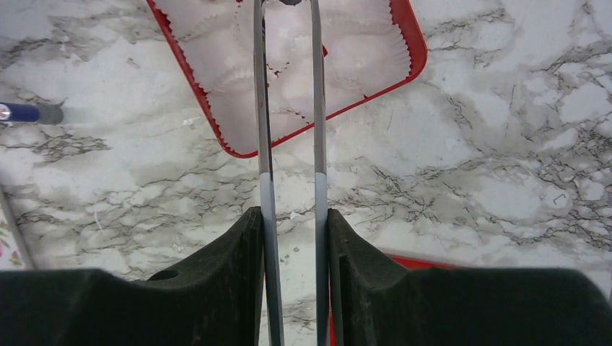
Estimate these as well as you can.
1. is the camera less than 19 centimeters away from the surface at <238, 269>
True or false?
true
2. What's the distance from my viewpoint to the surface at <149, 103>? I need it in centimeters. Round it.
It's roughly 29 centimeters from the lens.
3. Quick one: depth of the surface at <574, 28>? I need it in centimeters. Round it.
Its depth is about 31 centimeters.
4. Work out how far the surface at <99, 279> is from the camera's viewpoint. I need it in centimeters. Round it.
Roughly 3 centimeters from the viewpoint.
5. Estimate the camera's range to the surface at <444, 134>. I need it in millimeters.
Approximately 321 millimeters.
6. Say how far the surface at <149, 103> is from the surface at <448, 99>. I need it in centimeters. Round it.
That's roughly 29 centimeters.
